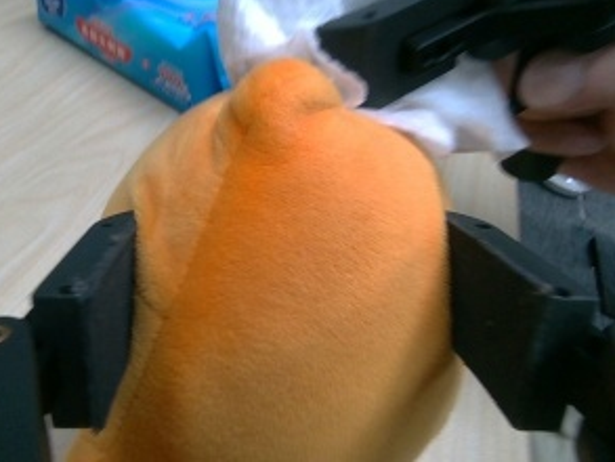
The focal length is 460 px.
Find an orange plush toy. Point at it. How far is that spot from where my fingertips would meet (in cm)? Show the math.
Where the fingertips would meet: pixel (289, 236), depth ≈ 11.2 cm
Orange plush toy: pixel (292, 368), depth ≈ 7.4 cm
Ahead = object depth − fingertip depth = 7.4 − 11.2 = -3.8 cm
Right of the fingertips ≈ -0.3 cm
Down from the fingertips ≈ 1.9 cm
Distance = √(ahead² + right² + down²) = √((-3.8)² + (-0.3)² + 1.9²) = 4.3 cm
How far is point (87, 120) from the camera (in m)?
0.283
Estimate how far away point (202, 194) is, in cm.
9.1
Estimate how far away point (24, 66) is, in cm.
31.8
